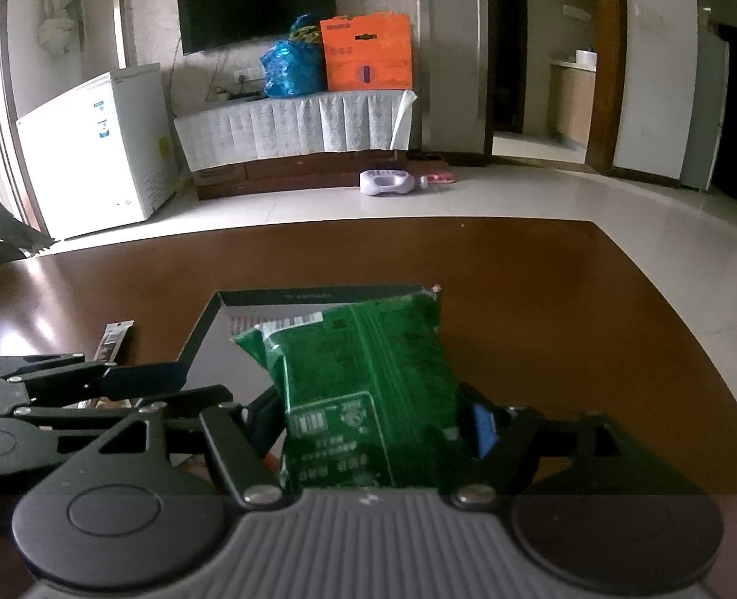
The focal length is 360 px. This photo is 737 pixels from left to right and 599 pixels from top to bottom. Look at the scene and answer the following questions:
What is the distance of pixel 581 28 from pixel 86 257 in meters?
3.787

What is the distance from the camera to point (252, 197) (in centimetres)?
172.8

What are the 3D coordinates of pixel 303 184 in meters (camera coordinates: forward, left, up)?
(1.741, 0.327, 0.580)

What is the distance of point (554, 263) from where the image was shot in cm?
35.9

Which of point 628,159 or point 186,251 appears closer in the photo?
point 186,251

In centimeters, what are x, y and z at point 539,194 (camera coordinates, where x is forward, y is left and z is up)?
(165.8, -88.0, 53.9)

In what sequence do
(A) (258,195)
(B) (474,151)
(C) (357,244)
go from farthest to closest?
(B) (474,151)
(A) (258,195)
(C) (357,244)

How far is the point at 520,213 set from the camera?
147.5cm

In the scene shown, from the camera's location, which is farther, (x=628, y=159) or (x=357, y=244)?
(x=628, y=159)

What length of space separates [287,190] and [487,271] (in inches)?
62.33

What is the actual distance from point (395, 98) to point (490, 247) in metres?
1.335

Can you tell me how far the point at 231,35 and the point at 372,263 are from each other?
1.942m

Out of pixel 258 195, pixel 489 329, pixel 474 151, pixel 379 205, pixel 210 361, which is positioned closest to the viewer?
pixel 210 361

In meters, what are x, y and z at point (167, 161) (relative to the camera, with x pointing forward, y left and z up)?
(1.792, 1.191, 0.819)

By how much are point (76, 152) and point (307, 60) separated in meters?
1.289

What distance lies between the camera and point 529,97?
265.7 centimetres

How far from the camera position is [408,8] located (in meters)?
1.460

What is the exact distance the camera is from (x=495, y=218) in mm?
441

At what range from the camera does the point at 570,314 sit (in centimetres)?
29.6

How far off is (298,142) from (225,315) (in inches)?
60.38

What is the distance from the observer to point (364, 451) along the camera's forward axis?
0.092 meters

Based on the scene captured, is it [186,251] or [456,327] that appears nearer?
[456,327]

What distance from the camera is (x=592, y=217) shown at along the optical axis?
146.9 cm
